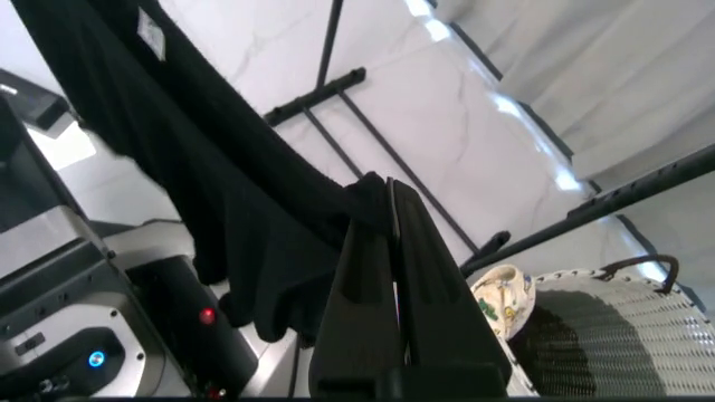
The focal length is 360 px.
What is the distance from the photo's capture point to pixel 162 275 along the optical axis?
2.158 ft

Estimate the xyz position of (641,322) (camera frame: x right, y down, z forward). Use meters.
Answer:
(0.603, 0.252, 0.757)

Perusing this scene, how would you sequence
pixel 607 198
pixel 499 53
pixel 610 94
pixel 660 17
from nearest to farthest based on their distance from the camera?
pixel 607 198 → pixel 660 17 → pixel 610 94 → pixel 499 53

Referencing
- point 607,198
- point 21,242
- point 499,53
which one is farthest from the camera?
point 499,53

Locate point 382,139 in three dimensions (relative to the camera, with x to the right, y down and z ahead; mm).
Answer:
(88, -208, 1189)

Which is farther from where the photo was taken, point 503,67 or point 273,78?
point 503,67

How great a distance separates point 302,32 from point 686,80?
117.8 centimetres

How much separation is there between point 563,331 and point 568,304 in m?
0.123

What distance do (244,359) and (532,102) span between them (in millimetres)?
1281

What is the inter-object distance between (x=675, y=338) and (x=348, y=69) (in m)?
1.139

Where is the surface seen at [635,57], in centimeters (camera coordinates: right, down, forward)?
(83.3, -43.4, 107.0)

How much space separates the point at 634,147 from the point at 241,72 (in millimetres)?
1253

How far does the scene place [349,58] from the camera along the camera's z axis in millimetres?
1293

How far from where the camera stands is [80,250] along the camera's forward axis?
0.439 metres

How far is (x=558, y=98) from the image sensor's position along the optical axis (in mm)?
1282

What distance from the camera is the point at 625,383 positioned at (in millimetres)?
820

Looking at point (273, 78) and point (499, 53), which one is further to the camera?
point (499, 53)

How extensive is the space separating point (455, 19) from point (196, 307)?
1.364 metres

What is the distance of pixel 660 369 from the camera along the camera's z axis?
0.759m

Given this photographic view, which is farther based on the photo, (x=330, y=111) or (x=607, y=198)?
(x=330, y=111)

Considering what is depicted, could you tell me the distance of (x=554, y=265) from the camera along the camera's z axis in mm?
1168

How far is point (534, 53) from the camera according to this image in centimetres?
122.5

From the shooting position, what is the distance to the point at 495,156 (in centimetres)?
127.9
